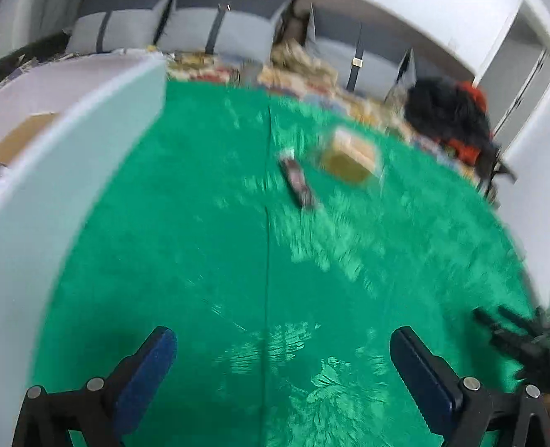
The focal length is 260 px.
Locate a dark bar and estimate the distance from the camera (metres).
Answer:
[298,181], 0.305 metres

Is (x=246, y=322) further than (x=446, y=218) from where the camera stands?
No

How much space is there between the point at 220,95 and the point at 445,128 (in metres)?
1.130

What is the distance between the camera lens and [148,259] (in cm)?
19.8

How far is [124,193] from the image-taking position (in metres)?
0.238

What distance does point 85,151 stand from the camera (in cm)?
17.7

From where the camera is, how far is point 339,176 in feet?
1.167

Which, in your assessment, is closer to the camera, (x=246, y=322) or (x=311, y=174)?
(x=246, y=322)

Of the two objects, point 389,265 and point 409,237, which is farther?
point 409,237

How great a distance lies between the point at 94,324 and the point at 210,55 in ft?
3.948

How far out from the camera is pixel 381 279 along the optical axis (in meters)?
0.256

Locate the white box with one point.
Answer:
(29, 185)

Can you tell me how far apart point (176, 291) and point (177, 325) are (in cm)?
2.9

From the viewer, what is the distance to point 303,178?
0.311m

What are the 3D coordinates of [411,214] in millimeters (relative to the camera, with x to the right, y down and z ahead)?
(215, -19, 367)

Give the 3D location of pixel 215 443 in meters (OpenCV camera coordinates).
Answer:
(-0.041, 0.141, 0.118)

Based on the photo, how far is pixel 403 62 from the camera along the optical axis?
3.599ft

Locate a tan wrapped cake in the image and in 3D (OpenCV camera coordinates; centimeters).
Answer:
[350,156], at (10.2, -9.3, 33.2)

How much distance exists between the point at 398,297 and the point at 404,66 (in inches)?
56.20

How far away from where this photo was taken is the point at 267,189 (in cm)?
30.0
